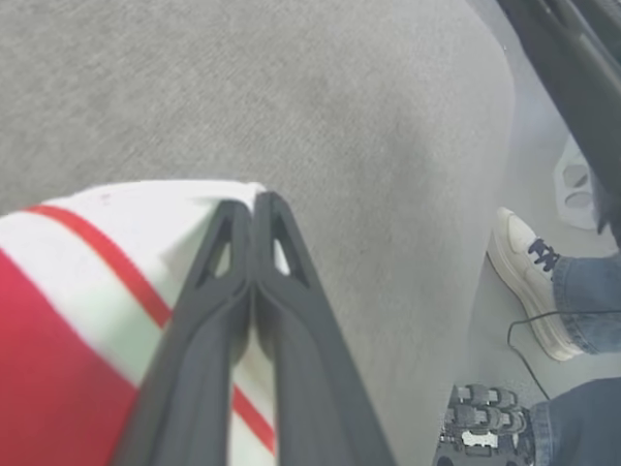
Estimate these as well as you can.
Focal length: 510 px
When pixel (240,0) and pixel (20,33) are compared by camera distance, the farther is pixel (240,0).
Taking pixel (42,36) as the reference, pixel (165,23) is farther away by 4.3 centimetres.
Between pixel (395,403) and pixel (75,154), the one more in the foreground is pixel (75,154).
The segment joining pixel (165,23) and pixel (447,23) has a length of 29.2 centimetres.
